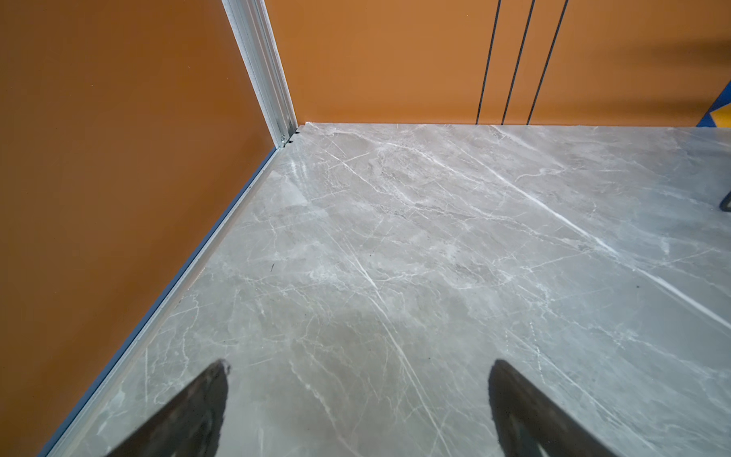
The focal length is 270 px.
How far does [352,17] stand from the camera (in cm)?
37.4

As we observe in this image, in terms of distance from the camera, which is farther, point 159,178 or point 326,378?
point 159,178

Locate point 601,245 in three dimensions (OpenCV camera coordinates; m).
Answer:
(0.215, 0.015, 0.254)

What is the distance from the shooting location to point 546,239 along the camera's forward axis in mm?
264

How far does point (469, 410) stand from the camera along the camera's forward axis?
0.18 meters

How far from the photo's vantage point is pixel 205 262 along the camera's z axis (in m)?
0.29

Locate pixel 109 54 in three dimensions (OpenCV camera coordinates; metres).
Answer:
(-0.236, -0.150, 0.239)

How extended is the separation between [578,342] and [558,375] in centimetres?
3.1

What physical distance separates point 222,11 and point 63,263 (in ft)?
1.11

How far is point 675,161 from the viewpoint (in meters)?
0.32

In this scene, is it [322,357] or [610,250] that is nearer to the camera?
[322,357]

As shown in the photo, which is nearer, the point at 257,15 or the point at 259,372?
the point at 259,372

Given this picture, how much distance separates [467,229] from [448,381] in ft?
0.46

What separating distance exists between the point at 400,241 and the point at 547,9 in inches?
12.64

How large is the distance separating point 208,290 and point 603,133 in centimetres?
51.1

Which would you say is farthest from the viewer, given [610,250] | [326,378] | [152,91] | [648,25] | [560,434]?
[648,25]

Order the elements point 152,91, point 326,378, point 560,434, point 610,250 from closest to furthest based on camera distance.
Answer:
point 560,434 < point 326,378 < point 610,250 < point 152,91

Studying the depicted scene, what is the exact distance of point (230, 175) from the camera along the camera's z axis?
40.6cm

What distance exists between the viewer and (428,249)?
0.27 meters

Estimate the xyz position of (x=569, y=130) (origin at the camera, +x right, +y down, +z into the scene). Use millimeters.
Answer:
(278, -125, 374)

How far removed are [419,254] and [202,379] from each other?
0.702 feet

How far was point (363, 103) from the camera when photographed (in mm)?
455

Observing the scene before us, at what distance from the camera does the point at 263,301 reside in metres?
0.25
